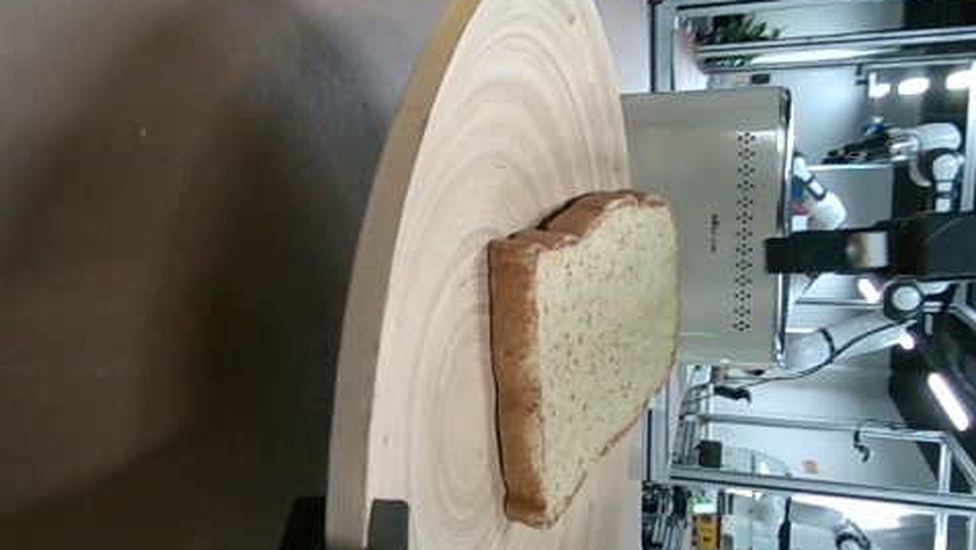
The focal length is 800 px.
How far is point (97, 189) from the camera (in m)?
0.175
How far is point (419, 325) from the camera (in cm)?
20.3
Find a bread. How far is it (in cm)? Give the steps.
Position in the image: (585, 286)
Opposite edges: (580, 197), (591, 464)
Span in the image = √((591 - 580)² + (464 - 197)²) = 267 px
Physical span ≈ 10.1 cm
Depth = focal length · physical span / span in the image = 800 · 10.1 / 267 = 30.3 cm
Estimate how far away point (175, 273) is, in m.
0.200
